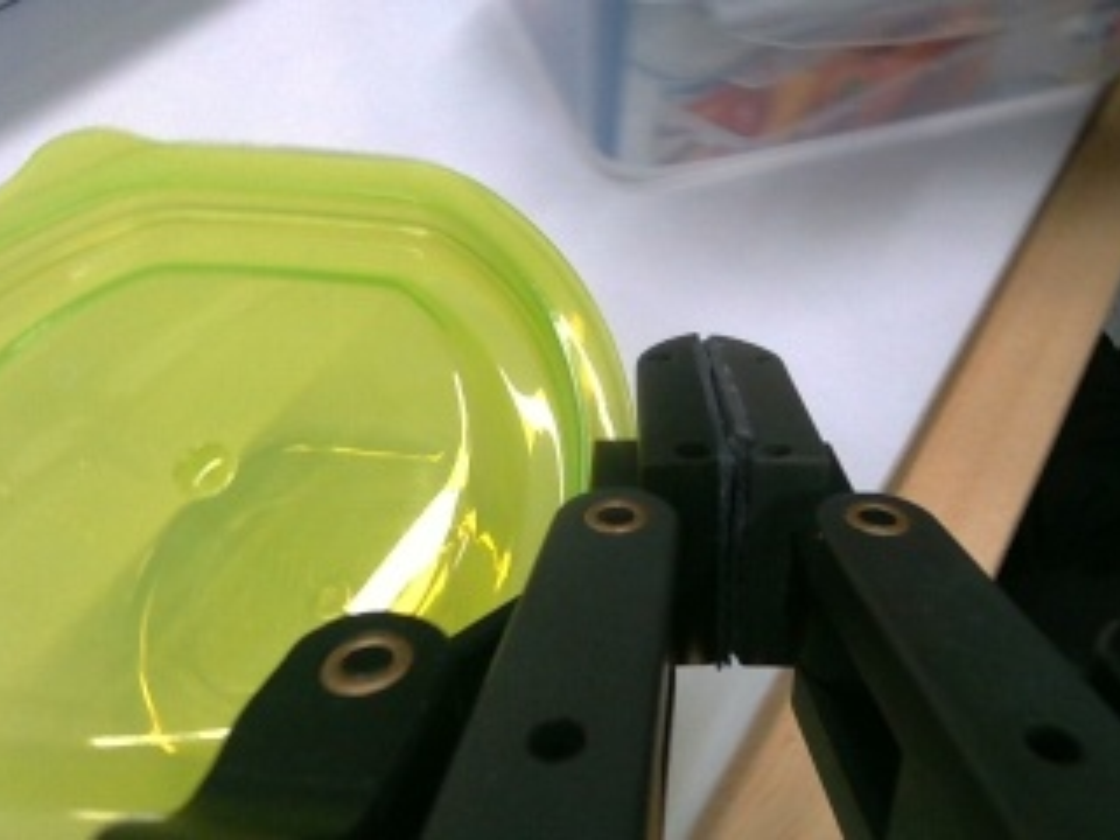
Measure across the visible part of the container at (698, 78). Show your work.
Actual size: about 16.1 cm
Edge pixels: (558, 87), (1076, 87)
Size in pixels = 1076 - 558 = 518 px
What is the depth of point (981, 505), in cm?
17.1
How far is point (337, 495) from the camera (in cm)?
14.6
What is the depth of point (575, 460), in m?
0.15
